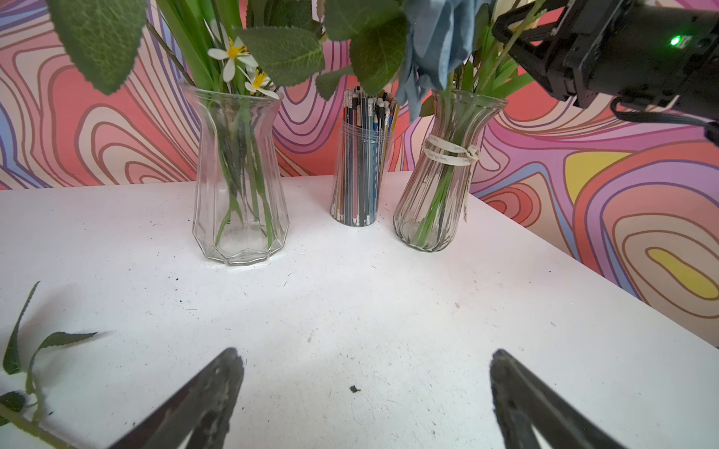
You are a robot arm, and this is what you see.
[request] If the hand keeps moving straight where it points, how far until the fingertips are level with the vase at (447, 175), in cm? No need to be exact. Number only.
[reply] 27
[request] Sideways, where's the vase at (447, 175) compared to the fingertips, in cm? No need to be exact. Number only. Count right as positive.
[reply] 12
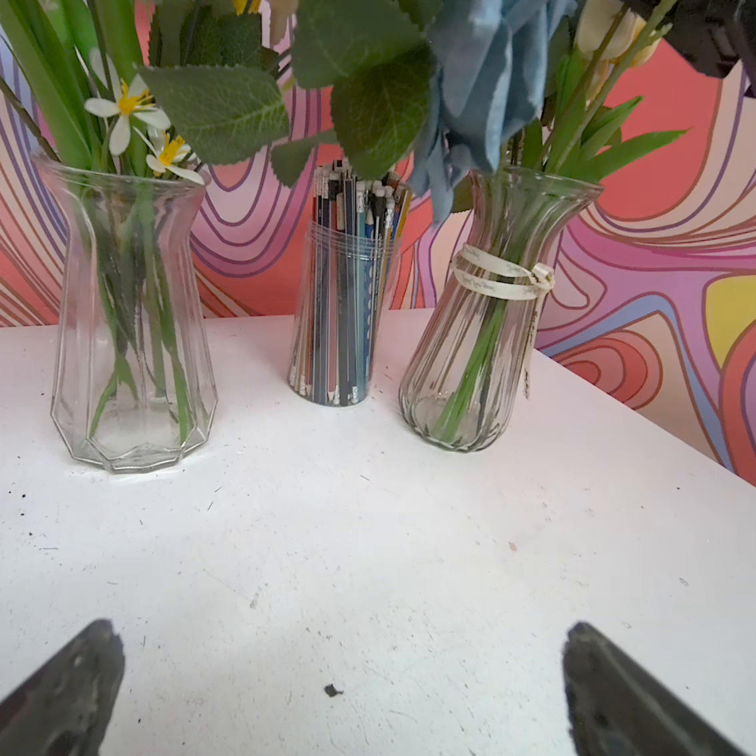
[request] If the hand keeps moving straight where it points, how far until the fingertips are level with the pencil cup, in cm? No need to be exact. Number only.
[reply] 31
